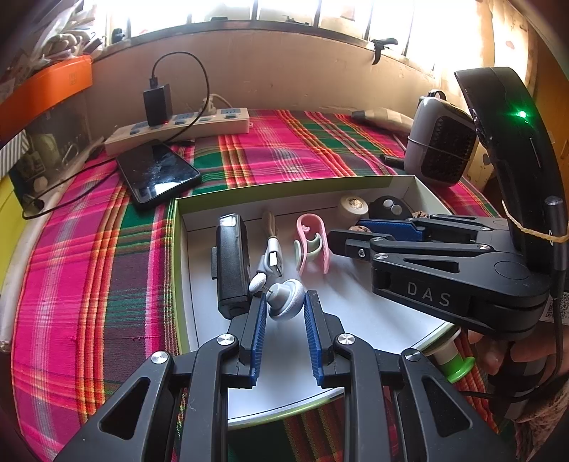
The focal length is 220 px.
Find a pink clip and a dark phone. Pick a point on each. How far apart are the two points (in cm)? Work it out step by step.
Pink clip: at (311, 247), depth ≈ 15.4 cm
Dark phone: at (155, 173), depth ≈ 20.9 cm
Gap across the image ≈ 18.4 cm
Depth gap = 20.9 − 15.4 = 5.5 cm
Distance = √(gap across the image² + depth gap²) = √(18.4² + 5.5²) = 19.2 cm
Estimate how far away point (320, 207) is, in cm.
20.0
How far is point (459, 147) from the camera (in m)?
0.219
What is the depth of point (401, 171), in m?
0.291
